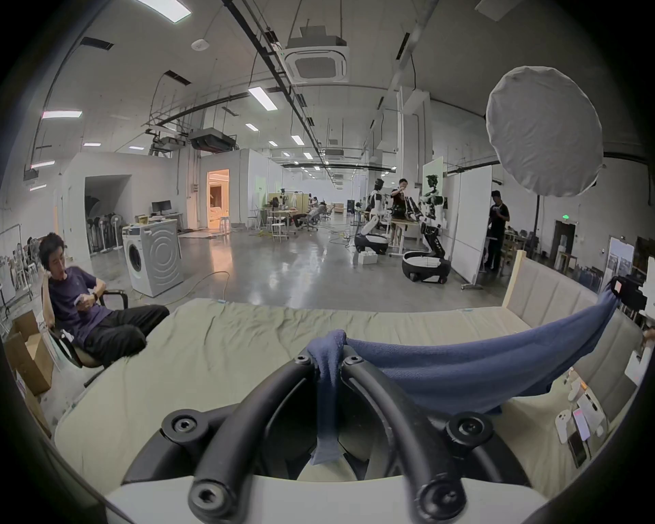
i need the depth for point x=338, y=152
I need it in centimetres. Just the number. 675
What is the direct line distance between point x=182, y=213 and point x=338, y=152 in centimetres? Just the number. 632
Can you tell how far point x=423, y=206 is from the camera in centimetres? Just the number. 250
